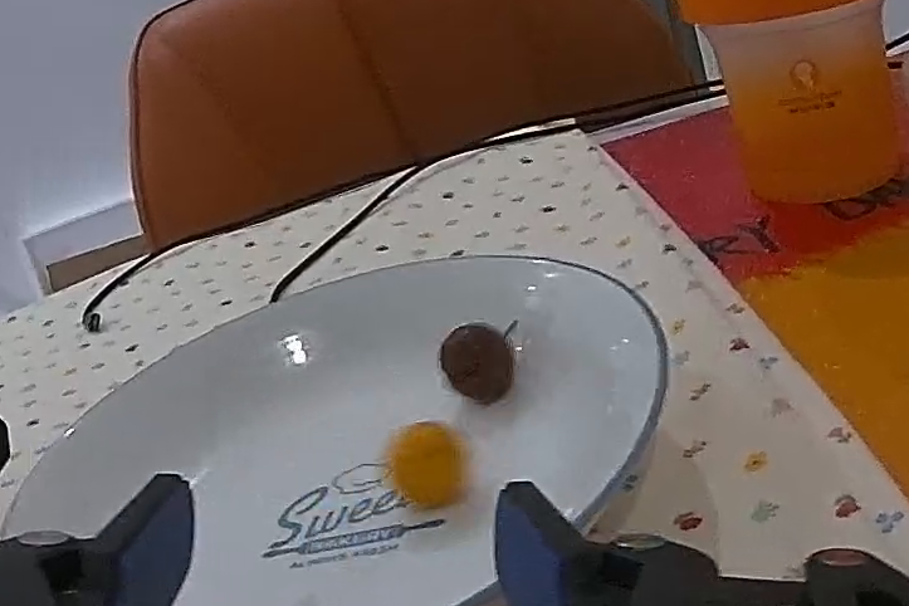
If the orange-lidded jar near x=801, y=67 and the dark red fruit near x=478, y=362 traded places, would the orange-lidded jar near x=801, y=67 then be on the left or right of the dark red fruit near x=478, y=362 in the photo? left
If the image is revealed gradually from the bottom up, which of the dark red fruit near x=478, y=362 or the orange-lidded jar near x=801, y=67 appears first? the dark red fruit
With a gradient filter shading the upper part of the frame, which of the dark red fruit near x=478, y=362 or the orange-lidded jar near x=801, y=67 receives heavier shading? the orange-lidded jar
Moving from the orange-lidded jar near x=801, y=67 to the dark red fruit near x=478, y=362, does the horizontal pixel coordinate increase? no
